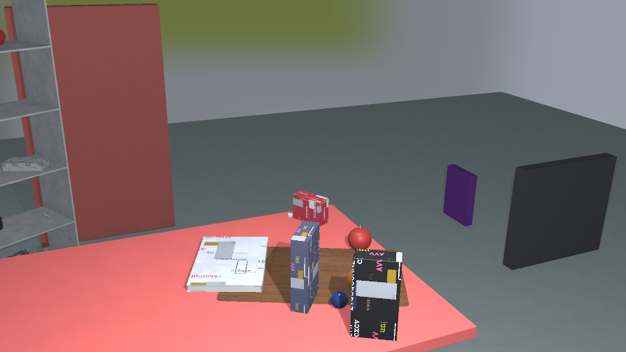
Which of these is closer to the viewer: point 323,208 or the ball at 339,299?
ball at 339,299
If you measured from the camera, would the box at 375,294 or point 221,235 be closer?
box at 375,294
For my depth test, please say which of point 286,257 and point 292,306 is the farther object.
point 286,257
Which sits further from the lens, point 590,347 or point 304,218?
point 590,347
